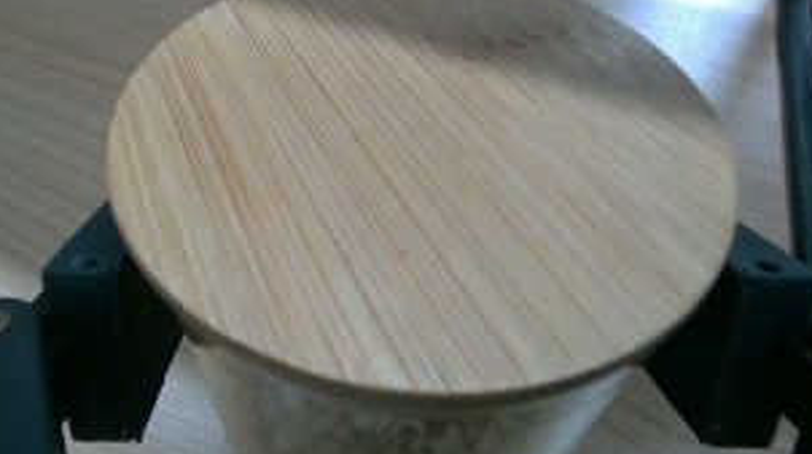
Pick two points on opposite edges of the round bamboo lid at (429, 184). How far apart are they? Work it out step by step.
True size ~ 5.3 cm
Edges: (111, 184), (735, 184)
Size in pixels = 735 - 111 = 624 px
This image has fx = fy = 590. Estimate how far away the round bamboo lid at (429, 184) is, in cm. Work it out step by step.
Depth = focal length * true size / size in pixels = 590 * 5.3 / 624 = 5.0 cm
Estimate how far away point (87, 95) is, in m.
0.20
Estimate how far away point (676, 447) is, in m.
0.12
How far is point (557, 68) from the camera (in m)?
0.06
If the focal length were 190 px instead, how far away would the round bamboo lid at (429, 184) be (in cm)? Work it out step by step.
Depth = focal length * true size / size in pixels = 190 * 5.3 / 624 = 1.6 cm
